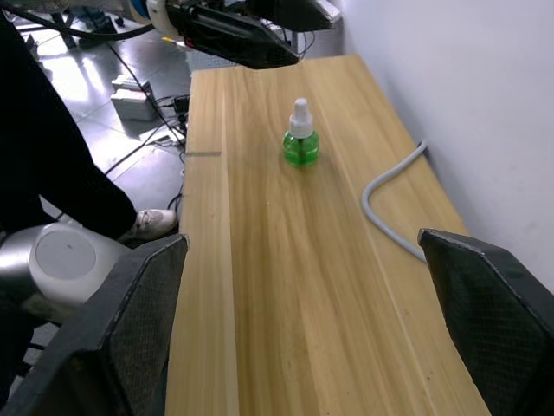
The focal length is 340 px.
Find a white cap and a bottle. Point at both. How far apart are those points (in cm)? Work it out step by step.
White cap: at (300, 120), depth ≈ 38.4 cm
Bottle: at (300, 143), depth ≈ 40.3 cm
Gap across the image ≈ 2.2 cm
Depth gap = 40.3 − 38.4 = 1.9 cm
Total distance = √(gap across the image² + depth gap²) = √(2.2² + 1.9²) = 2.9 cm
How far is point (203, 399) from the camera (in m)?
0.256
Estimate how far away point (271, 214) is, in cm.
37.4
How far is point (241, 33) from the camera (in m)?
0.218
